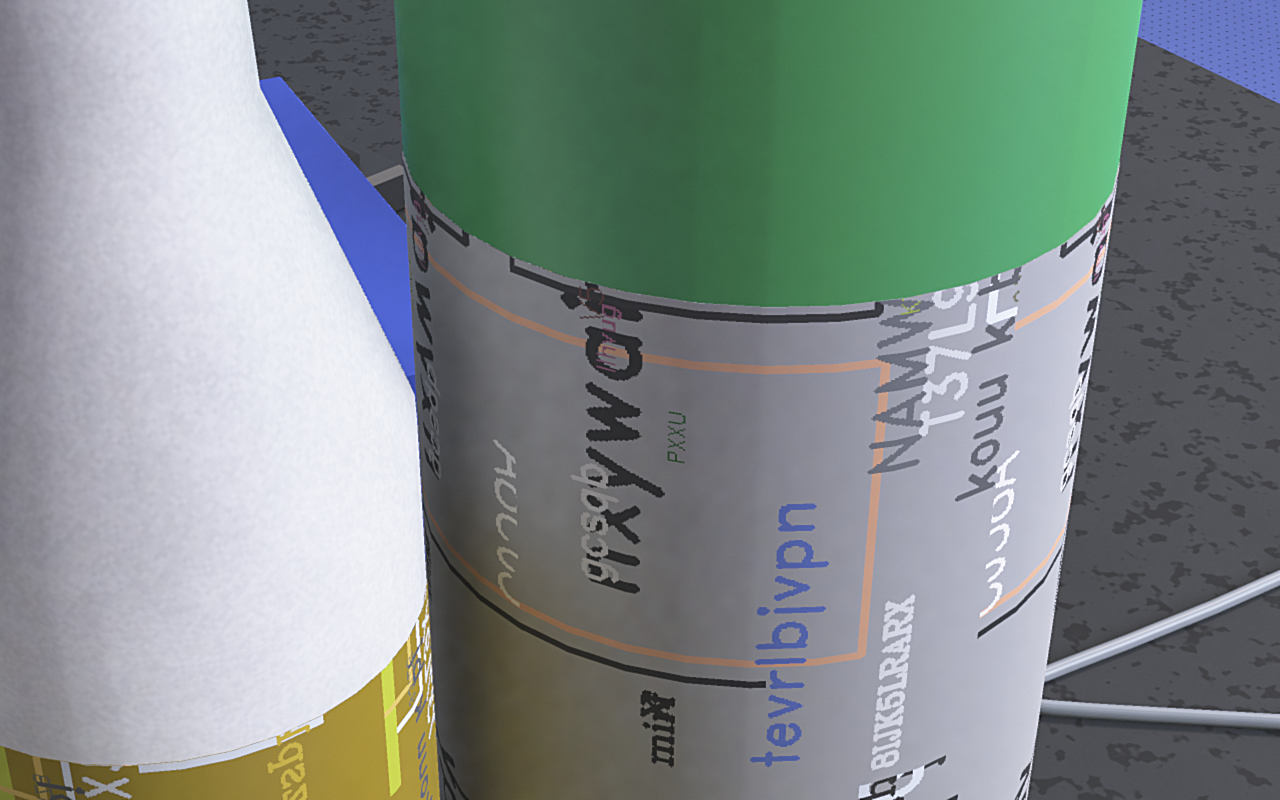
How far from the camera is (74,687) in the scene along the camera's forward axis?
21.5 centimetres

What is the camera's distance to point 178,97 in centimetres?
19.9

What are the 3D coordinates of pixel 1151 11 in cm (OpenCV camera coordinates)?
(56.6, -43.0, 231.4)

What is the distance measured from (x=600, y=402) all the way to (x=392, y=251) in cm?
16.8

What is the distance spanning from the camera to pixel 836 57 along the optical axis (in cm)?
20.8

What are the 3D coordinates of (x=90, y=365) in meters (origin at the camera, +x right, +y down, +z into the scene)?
(-0.053, -0.003, 0.203)

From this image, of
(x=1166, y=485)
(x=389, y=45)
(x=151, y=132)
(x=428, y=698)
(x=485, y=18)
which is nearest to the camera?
(x=151, y=132)

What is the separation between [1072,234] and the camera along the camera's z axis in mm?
237

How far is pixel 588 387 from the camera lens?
0.234m

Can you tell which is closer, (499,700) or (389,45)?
(499,700)

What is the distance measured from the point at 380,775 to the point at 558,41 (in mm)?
87

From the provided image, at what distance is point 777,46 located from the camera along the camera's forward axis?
207 mm

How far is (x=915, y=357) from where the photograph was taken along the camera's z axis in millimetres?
229

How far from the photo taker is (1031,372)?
0.242 m

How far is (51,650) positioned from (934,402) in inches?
3.87

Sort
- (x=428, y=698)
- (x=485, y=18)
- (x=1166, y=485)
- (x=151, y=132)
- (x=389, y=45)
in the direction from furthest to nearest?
(x=389, y=45)
(x=1166, y=485)
(x=428, y=698)
(x=485, y=18)
(x=151, y=132)

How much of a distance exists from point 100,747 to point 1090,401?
324mm

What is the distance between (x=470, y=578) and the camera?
0.870 ft

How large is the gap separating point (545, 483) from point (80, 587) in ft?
0.192

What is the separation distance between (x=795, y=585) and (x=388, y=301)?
155mm

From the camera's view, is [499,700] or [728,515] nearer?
[728,515]

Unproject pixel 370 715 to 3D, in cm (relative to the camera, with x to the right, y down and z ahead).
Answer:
(-3.0, 3.5, 23.4)
